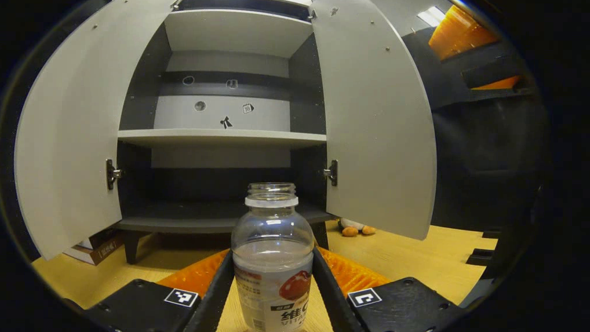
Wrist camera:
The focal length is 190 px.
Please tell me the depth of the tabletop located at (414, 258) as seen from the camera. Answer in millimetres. 346 millimetres
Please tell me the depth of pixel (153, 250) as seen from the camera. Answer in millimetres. 330 millimetres
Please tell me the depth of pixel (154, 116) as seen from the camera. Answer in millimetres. 449 millimetres
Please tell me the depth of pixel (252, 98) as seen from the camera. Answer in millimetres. 601 millimetres
